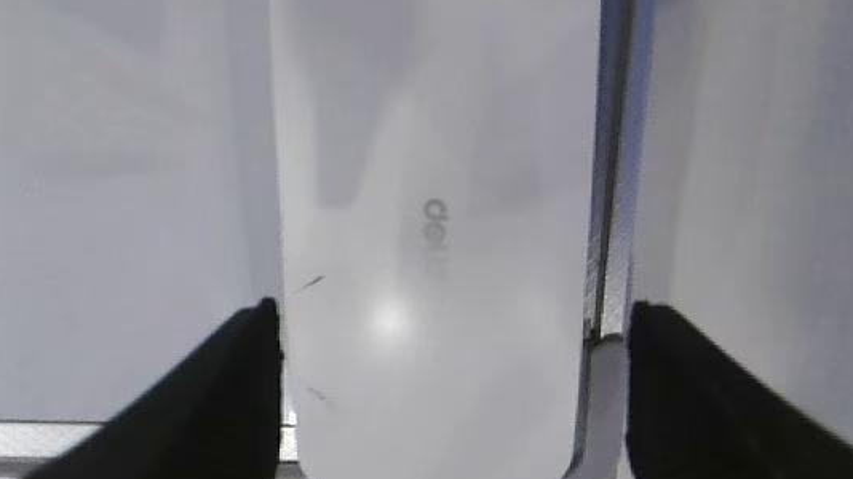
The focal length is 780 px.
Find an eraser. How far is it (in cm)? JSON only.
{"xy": [430, 190], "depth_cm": 15.3}
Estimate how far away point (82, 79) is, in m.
0.178
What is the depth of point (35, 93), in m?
0.179
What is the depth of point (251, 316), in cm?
11.5
